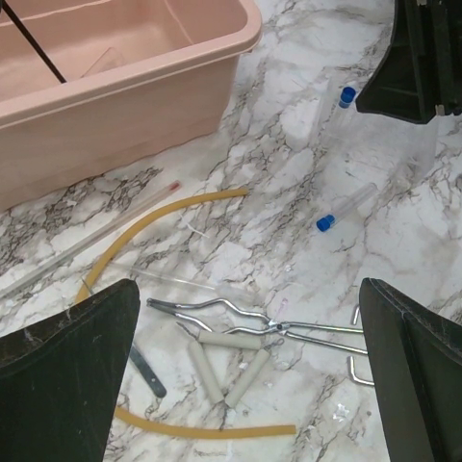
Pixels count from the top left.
Query: is the curved tan rubber tube at (184, 432) close enough for the fingertips if they can only reach 10 cm?
Result: No.
Query: Which direction, right or left, would a robot push the blue cap at (325, 223) to get it to the curved tan rubber tube at (184, 432)?
Result: Left.
Query: Toward the curved tan rubber tube at (184, 432) in the image: is the blue cap at (325, 223) moved up or down?
Result: Down.
Query: Does pushing the gripper 14 cm ahead make its fingertips undershoot the blue cap at (325, 223)?
Result: Yes.
